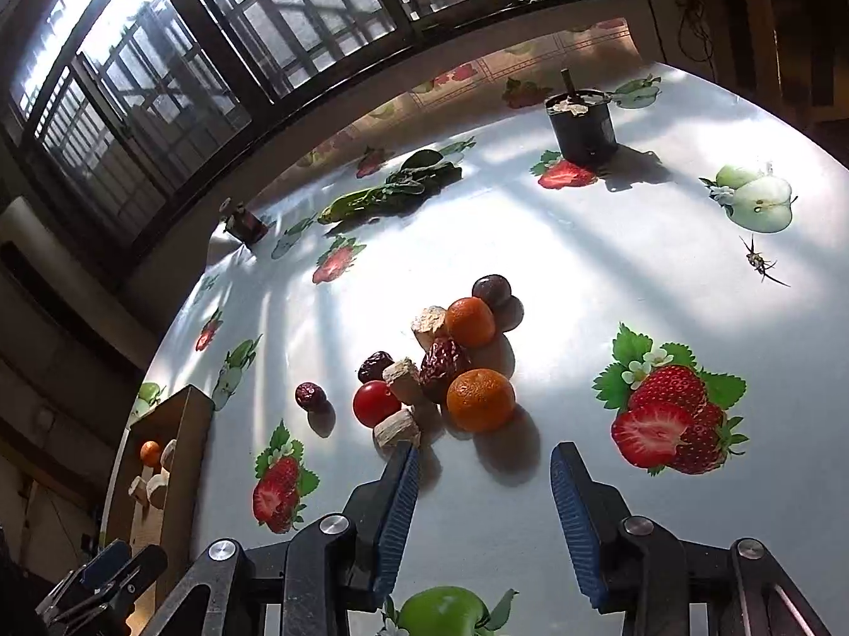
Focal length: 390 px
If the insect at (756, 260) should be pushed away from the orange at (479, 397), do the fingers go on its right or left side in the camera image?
left

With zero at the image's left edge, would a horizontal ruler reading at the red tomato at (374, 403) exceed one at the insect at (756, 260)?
no

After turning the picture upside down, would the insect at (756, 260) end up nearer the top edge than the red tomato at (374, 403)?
no

